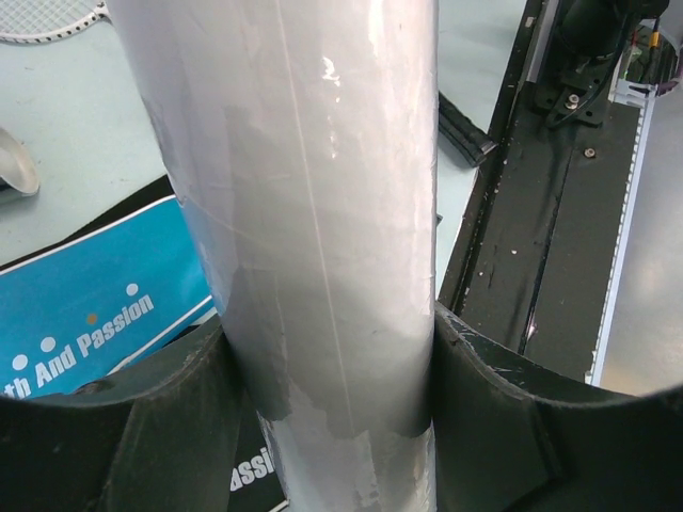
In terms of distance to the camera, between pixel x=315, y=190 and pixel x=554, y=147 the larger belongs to pixel x=554, y=147.
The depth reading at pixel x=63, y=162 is 398 mm.
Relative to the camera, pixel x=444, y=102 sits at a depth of 400 mm.
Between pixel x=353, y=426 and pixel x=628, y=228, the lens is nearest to pixel x=353, y=426.
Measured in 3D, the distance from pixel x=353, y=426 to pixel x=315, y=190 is 65 mm.
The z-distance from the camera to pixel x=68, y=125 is 409 mm.
